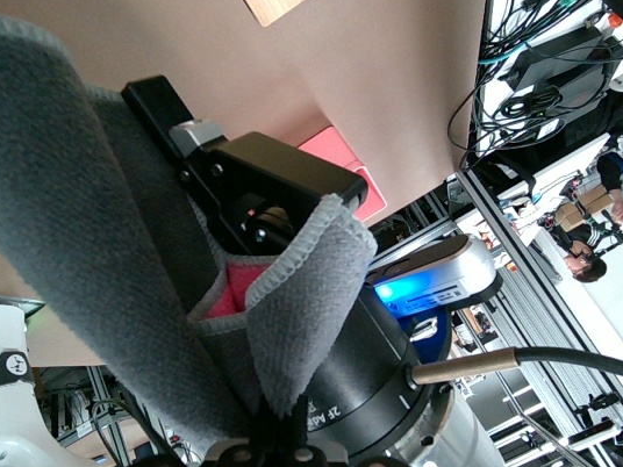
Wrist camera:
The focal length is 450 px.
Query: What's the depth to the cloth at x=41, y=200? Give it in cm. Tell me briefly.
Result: Relative to the camera, the cloth at x=41, y=200 sits at a depth of 13.2 cm.
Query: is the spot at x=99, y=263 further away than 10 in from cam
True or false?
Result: False
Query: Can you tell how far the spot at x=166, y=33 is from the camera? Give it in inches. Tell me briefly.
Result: The spot at x=166, y=33 has a depth from the camera of 19.7 in.
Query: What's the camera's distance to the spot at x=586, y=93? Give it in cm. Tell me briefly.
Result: The camera sees the spot at x=586, y=93 at a depth of 108.8 cm.
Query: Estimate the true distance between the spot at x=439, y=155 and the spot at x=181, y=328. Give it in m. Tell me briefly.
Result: From the spot at x=439, y=155 to the spot at x=181, y=328 it is 1.120 m.
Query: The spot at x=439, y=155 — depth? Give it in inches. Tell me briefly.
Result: Seen from the camera, the spot at x=439, y=155 lies at a depth of 46.5 in.
